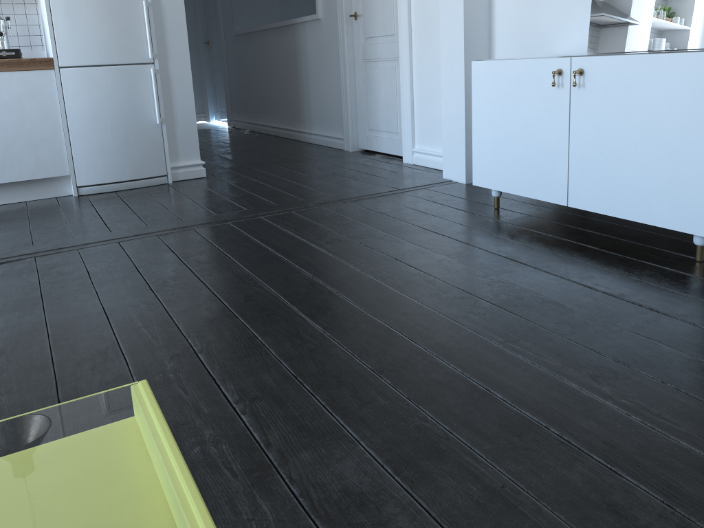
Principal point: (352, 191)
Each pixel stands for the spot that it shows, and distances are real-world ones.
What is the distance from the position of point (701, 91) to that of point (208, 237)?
2.05 m

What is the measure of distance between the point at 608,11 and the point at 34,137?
3.33m

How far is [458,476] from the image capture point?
1.12 m

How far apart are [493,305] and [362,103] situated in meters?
3.42

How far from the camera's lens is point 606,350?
156 centimetres

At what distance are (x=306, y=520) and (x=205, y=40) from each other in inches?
327

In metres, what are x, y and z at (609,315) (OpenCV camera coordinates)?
(0.75, 0.36, 1.76)

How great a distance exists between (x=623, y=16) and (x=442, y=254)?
4.66ft

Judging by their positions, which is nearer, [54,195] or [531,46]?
[531,46]

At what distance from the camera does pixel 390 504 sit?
105 centimetres

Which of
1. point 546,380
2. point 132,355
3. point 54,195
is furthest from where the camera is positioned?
point 54,195

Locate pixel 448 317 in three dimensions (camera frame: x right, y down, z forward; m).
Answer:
(0.29, 0.38, 1.80)

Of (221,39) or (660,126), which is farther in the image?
(221,39)

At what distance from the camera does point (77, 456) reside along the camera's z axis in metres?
8.13

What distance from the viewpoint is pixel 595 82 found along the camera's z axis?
232 cm

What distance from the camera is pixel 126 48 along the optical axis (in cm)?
390

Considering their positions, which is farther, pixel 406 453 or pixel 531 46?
pixel 531 46

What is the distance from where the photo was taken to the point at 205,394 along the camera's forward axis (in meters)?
1.44

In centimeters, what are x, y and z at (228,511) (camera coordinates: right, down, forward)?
(-22, 56, 106)

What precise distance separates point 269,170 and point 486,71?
213 cm

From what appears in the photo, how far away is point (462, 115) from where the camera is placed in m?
3.60

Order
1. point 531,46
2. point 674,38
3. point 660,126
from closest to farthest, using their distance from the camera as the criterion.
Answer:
1. point 660,126
2. point 674,38
3. point 531,46

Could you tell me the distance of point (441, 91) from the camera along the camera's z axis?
3.73 m
